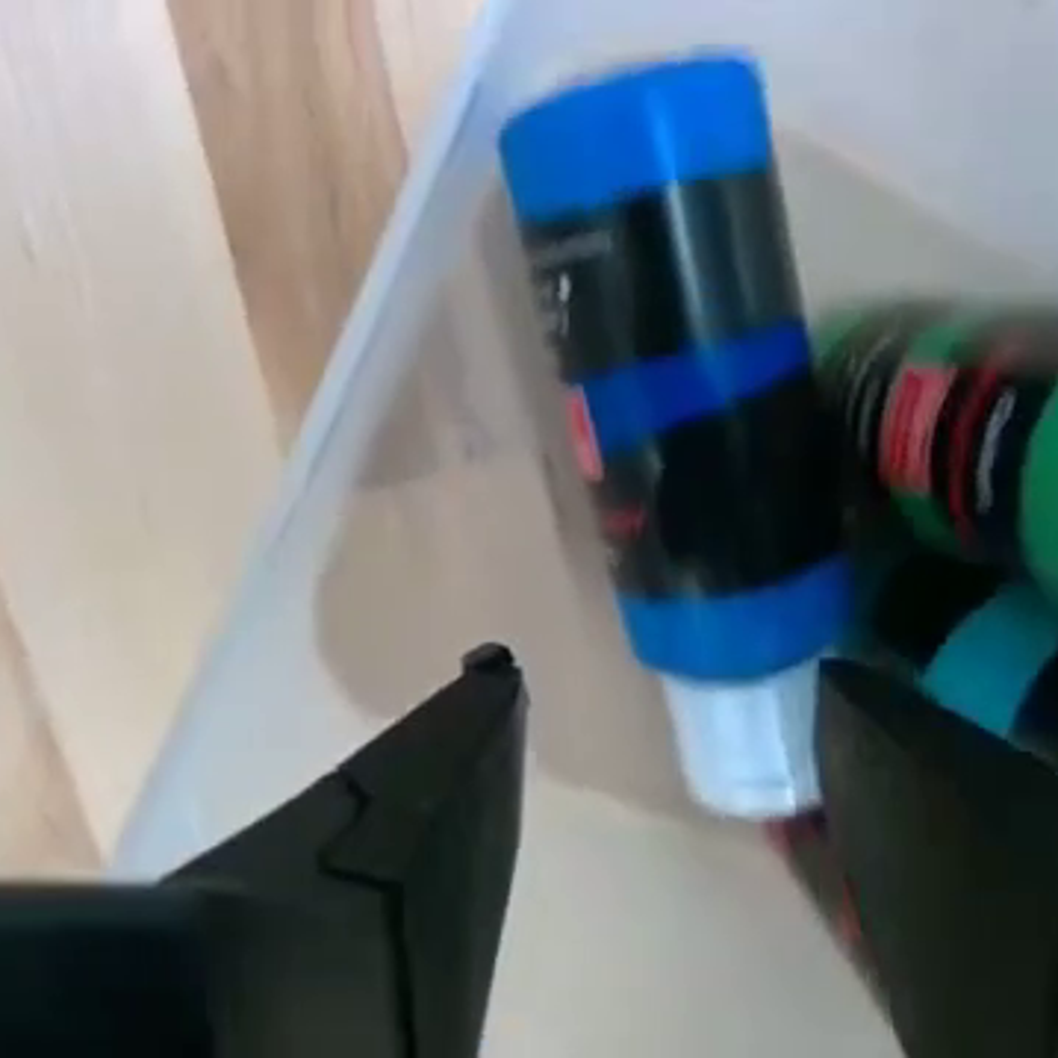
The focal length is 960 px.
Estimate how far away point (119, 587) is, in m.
0.140
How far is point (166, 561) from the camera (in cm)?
14.1
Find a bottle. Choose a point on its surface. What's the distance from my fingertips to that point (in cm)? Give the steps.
Where the fingertips would meet: at (680, 699), depth ≈ 10.9 cm
Bottle: at (638, 154), depth ≈ 10.0 cm
Ahead = object depth − fingertip depth = 10.0 − 10.9 = -0.9 cm
Right of the fingertips ≈ -0.5 cm
Down from the fingertips ≈ -5.8 cm
Total distance = √(ahead² + right² + down²) = √((-0.9)² + (-0.5)² + (-5.8)²) = 5.9 cm
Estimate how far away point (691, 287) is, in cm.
10.3
